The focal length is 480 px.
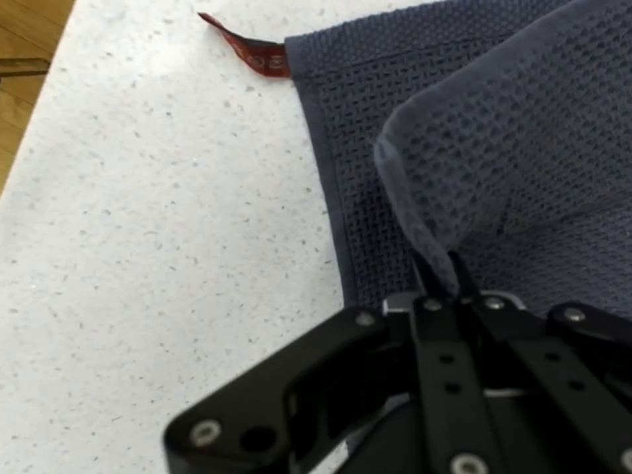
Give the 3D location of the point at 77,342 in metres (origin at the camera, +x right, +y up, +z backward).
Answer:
(-0.120, -0.053, -0.254)

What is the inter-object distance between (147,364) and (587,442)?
230 mm

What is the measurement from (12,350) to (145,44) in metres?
0.167

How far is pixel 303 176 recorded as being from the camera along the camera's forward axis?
0.737 feet

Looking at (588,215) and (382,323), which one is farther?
(588,215)

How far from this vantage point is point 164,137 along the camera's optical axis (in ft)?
0.713

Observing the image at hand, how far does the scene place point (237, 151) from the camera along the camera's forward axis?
0.722ft

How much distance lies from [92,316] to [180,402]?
0.215 ft

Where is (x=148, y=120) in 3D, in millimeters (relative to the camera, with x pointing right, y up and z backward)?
(-72, 51, -215)

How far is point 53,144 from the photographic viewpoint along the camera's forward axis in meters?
0.218

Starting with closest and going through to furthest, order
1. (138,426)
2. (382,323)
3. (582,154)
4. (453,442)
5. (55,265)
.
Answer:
(453,442)
(382,323)
(582,154)
(55,265)
(138,426)

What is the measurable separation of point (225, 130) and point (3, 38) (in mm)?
1003

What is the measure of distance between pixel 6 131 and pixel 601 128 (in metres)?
1.140

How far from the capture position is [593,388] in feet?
0.276

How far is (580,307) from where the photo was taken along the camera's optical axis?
118mm

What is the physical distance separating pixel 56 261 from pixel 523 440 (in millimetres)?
223

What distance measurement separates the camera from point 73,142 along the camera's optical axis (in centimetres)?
21.8

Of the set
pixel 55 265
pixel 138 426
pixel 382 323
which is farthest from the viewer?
pixel 138 426

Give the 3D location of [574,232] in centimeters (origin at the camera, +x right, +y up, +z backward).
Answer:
(12.3, 0.2, -22.2)

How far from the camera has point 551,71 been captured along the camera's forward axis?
0.177 metres

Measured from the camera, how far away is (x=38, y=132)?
0.216m

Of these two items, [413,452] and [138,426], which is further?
[138,426]

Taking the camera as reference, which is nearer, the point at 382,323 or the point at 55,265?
the point at 382,323
